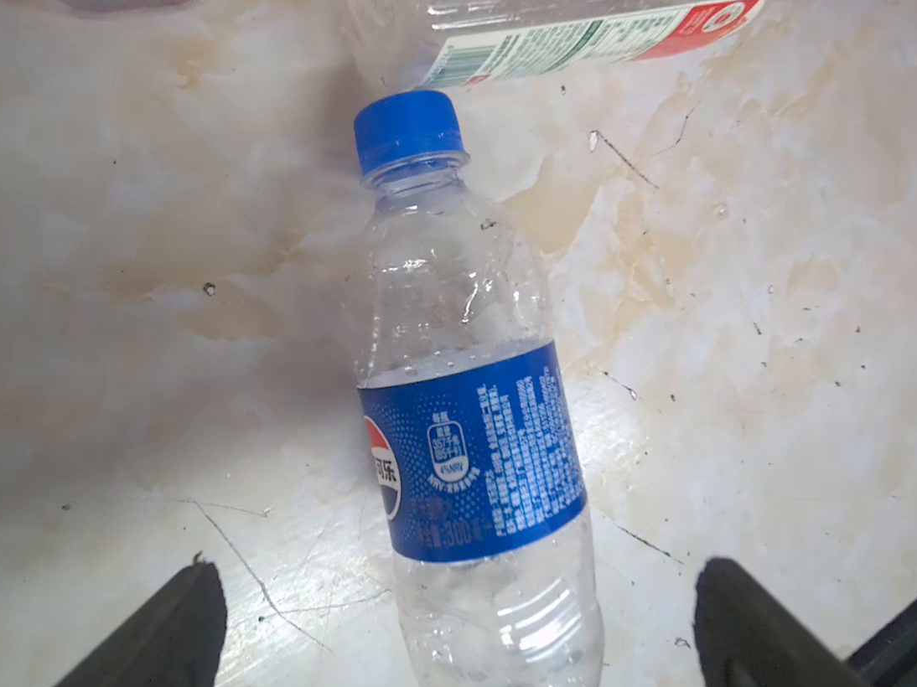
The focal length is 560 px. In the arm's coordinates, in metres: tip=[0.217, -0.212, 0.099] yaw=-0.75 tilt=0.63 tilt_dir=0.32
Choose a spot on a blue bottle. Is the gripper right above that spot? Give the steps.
Blue bottle: pixel (473, 460)
Going straight down, the gripper lands at: (386, 511)
Offset right in the image ≈ 0.017 m
Offset up in the image ≈ 0.014 m
Image right, in the arm's axes = (cos(yaw), sin(yaw)) = (cos(-0.75), sin(-0.75)) = (0.732, -0.682)
Image up, in the arm's axes = (-sin(yaw), cos(yaw)) = (0.682, 0.732)
Move = offset right × image right + offset up × image up = 0.017 × (0.732, -0.682) + 0.014 × (0.682, 0.732) = (0.022, -0.001) m
Target = tip + move = (0.217, -0.212) + (0.022, -0.001) = (0.239, -0.213) m
Distance to move = √(0.022² + (-0.001)²) = 0.022 m
Lined up (within 0.02 m)? 0.022 ≥ 0.02, so no
